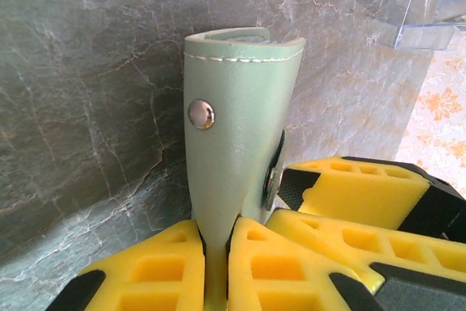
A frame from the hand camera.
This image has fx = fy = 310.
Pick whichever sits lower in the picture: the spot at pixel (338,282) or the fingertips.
the spot at pixel (338,282)
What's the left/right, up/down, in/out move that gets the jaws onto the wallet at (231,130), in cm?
0.3 centimetres right, 4.0 centimetres up, 0.7 centimetres back
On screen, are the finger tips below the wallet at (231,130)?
yes
